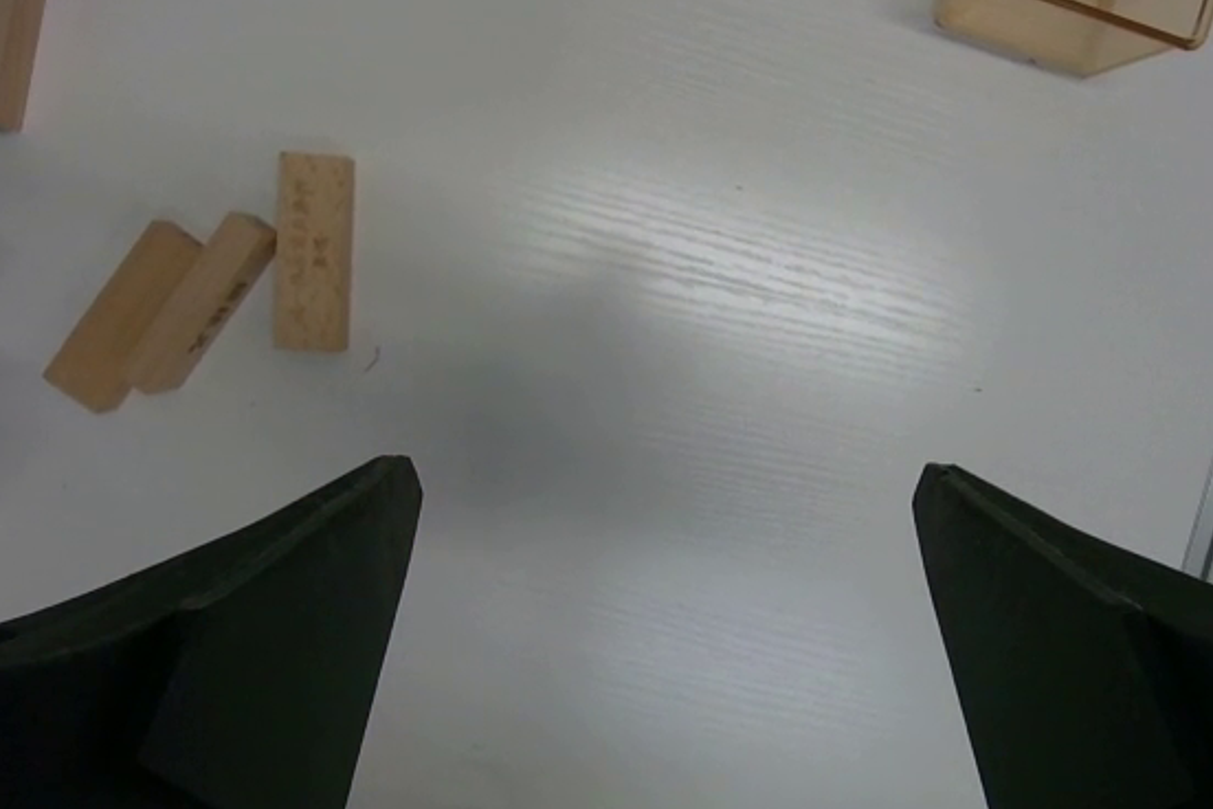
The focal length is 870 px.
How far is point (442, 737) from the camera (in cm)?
36.4
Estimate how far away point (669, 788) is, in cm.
37.4
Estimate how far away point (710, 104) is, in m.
0.345
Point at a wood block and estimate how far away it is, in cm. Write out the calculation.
Pixel: (84, 372)
Edges: (74, 399), (185, 233)
Size in pixels = sqrt((185 - 74)**2 + (399 - 233)**2) = 200 px
True size ~ 7.7 cm
Distance from the camera = focal length * true size / size in pixels = 870 * 7.7 / 200 = 33.5 cm
